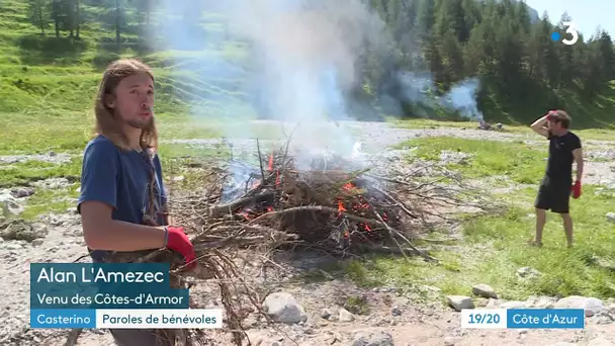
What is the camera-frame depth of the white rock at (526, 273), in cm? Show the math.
Opposite edges: (516, 273), (540, 273)
True size across the view ≈ 22.6 cm
Size in the image = 540 - 516 = 24 px
Focal length ≈ 530 px
Depth = focal length × true size / size in the image = 530 × 22.6 / 24 = 499.1 cm
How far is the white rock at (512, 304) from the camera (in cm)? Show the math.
Opposite edges: (499, 305), (527, 304)
True size across the view ≈ 21.5 cm
Size in the image = √((527 - 499)² + (305 - 304)²) = 28 px
Depth = focal length × true size / size in the image = 530 × 21.5 / 28 = 407.0 cm
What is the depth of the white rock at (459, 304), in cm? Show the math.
Opposite edges: (447, 302), (473, 302)
True size across the view ≈ 21.5 cm
Size in the image = 473 - 447 = 26 px
Depth = focal length × true size / size in the image = 530 × 21.5 / 26 = 438.3 cm
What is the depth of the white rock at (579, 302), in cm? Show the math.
Opposite edges: (555, 303), (604, 308)
True size across the view ≈ 39.1 cm
Size in the image = √((604 - 555)² + (308 - 303)²) = 49 px
Depth = focal length × true size / size in the image = 530 × 39.1 / 49 = 422.9 cm
